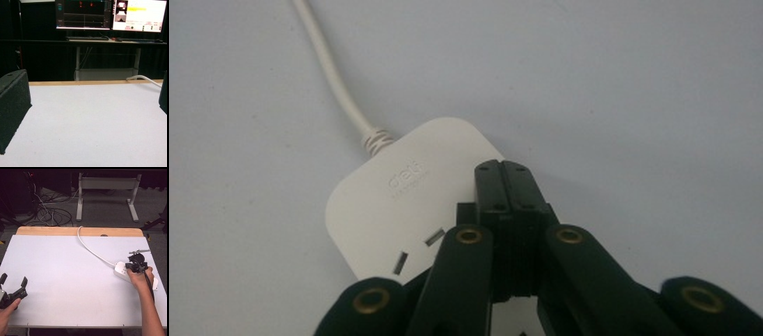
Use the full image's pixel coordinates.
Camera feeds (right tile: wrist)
Input: Okay, and how long is the power strip seen at (400, 202)?
Output: 3 in
Input: More than 2 in wide: is that true of the power strip seen at (400, 202)?
Output: no
Input: distance from camera to the power strip seen at (400, 202)?
Output: 4 in
